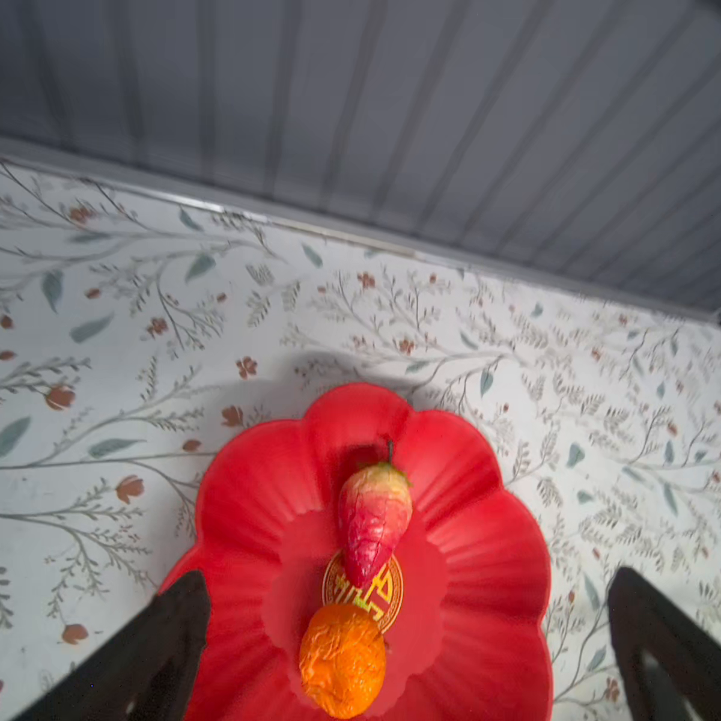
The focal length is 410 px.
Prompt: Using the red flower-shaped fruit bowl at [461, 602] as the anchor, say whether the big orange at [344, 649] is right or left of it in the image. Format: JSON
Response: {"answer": "left"}

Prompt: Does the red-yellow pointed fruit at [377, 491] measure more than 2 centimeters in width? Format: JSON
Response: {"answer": true}

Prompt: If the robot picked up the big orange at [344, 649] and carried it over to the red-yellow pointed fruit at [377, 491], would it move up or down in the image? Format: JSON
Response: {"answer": "up"}

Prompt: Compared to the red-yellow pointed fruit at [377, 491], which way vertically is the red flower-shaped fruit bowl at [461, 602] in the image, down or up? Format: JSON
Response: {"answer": "down"}

